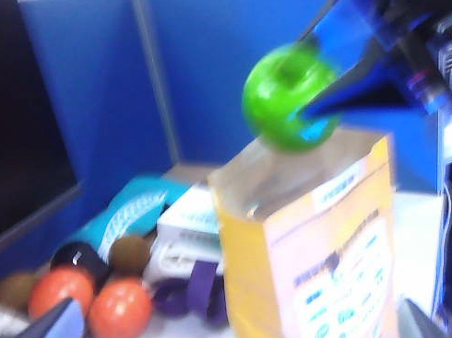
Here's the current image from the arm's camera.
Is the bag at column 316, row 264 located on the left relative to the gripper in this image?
no
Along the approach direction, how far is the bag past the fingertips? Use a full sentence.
Along where the gripper points, the separation between its tips and the bag is 6.7 inches.
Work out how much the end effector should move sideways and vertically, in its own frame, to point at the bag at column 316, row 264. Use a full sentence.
Aligning the claw with the bag at column 316, row 264 in gripper coordinates takes 1.5 inches to the right and 6.4 inches down.
